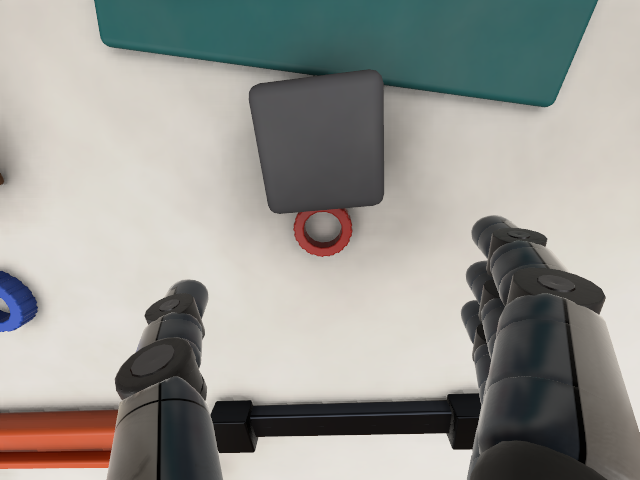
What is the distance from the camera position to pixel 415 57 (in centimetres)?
14.6

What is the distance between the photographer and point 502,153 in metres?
0.171

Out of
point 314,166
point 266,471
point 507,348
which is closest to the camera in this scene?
point 507,348

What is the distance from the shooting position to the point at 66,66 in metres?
0.162

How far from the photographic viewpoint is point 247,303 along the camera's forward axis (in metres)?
0.227

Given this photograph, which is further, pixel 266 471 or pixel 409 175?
pixel 266 471

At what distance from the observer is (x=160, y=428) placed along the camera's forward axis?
0.062 m

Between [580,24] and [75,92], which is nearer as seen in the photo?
[580,24]

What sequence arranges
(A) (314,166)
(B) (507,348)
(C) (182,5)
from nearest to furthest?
(B) (507,348), (A) (314,166), (C) (182,5)

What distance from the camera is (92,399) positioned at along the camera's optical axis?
28.6 centimetres

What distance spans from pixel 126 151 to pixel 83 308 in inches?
6.24

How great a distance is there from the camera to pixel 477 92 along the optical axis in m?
0.152

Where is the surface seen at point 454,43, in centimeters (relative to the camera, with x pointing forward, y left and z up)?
(14.3, -7.4, 10.8)

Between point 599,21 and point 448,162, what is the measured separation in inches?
3.98

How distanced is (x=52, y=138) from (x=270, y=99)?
0.178m

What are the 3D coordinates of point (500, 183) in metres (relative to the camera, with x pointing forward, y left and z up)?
(0.179, -0.124, 0.039)

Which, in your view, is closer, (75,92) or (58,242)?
(75,92)

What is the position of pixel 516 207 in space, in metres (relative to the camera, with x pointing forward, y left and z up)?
(0.184, -0.140, 0.023)

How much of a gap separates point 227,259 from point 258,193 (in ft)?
0.205

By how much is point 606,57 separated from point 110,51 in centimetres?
29.3

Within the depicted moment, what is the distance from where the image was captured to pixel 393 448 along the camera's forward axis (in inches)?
11.70

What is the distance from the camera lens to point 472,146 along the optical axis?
0.170 metres

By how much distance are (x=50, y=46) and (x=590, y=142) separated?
34.3 cm
